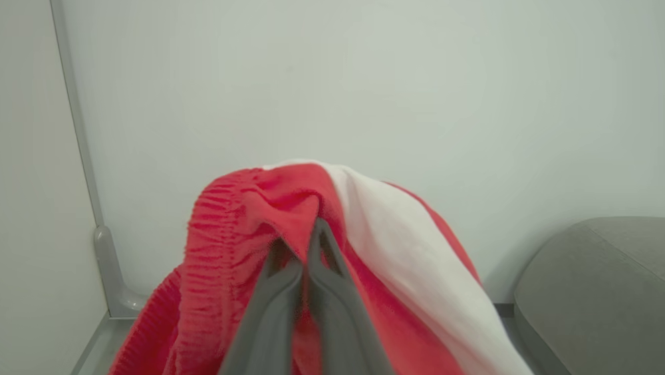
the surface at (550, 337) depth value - 24.7 in
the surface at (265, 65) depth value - 19.2 in
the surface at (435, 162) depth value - 23.6 in
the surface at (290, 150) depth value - 21.8 in
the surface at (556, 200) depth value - 26.3 in
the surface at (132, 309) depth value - 22.8 in
